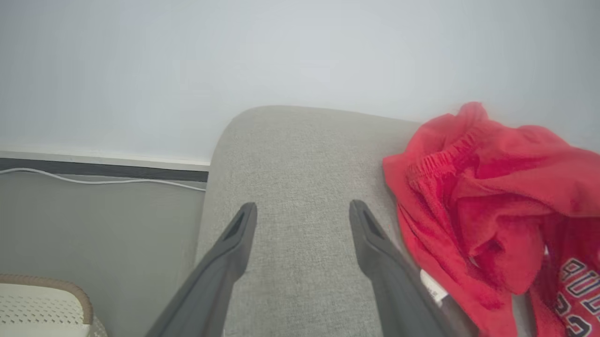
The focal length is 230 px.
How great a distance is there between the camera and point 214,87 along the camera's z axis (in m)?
0.49

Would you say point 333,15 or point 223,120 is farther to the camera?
point 223,120

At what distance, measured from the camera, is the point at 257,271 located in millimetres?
179

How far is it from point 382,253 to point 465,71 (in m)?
0.64

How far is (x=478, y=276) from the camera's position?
0.15 m

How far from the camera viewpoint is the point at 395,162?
0.789 feet

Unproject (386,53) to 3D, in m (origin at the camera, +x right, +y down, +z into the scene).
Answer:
(0.183, -0.277, 0.473)

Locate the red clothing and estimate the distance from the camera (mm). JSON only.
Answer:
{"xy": [492, 210], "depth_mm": 157}

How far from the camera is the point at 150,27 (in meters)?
0.39

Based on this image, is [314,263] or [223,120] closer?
[314,263]

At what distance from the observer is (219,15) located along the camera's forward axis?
39.2 centimetres

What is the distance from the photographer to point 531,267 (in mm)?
146

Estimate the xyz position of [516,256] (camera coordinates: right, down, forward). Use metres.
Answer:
(0.150, 0.049, 0.152)

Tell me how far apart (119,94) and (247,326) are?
1.791 ft

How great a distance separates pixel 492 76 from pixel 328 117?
48.1 centimetres

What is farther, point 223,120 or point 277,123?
point 223,120

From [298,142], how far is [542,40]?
2.082 ft

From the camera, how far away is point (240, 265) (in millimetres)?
84
